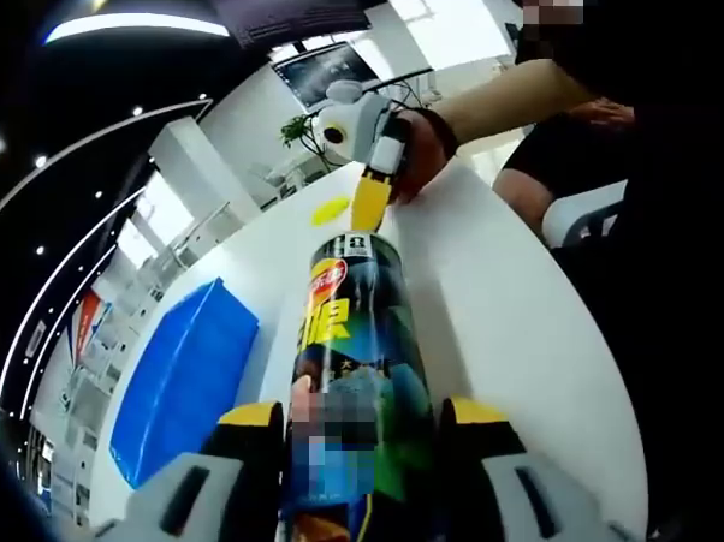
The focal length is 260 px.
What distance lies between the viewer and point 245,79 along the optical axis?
3337mm

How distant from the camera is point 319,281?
0.442 feet

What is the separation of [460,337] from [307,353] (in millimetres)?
95

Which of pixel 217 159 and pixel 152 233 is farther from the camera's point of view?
pixel 152 233

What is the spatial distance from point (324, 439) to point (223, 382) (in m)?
0.179

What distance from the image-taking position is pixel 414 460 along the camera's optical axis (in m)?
0.068

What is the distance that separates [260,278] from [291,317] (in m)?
0.147

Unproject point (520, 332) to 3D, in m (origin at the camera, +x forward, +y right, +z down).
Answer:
(0.125, 0.093, 0.035)

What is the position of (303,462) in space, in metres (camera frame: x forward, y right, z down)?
(0.067, -0.020, 0.065)

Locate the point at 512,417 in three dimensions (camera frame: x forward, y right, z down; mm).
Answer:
(94, 76, 72)

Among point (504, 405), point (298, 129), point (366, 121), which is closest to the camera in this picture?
point (504, 405)

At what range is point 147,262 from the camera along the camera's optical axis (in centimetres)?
186.5

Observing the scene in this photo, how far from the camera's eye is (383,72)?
3.305 meters

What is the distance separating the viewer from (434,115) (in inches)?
9.57

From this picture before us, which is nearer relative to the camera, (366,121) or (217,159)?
(366,121)

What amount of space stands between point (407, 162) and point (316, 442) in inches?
10.40

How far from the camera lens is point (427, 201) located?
11.14 inches

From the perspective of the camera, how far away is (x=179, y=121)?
9.615 feet

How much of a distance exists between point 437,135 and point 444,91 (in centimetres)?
455.2

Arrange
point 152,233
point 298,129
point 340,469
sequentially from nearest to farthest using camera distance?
1. point 340,469
2. point 298,129
3. point 152,233

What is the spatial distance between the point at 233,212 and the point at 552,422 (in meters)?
4.397

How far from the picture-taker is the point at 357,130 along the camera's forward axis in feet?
0.781

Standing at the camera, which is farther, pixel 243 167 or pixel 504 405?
pixel 243 167
